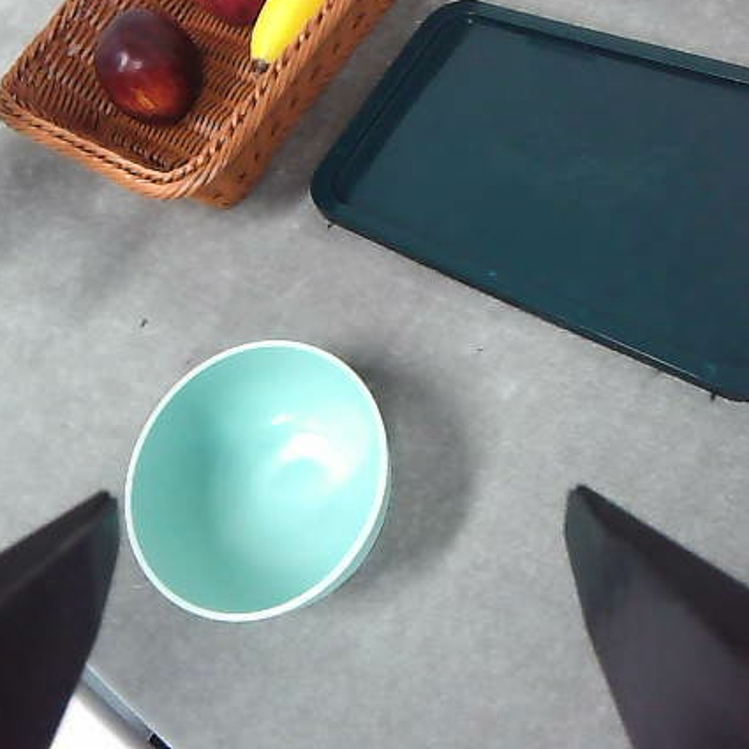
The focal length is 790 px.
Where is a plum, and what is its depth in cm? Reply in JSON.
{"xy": [145, 66], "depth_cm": 47.8}
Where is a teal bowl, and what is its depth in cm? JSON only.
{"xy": [259, 480], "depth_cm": 38.6}
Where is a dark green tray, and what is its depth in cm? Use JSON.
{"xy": [610, 187], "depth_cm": 39.8}
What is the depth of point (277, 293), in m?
0.440
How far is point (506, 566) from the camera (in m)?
0.338
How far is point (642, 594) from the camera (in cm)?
9.6
